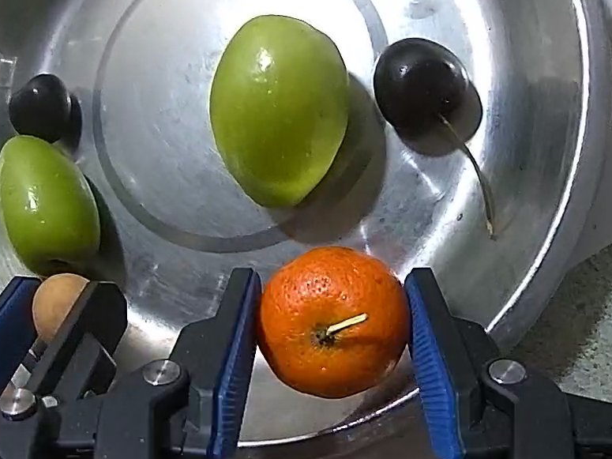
The width across the orange at (327, 358) works out to 36 mm.
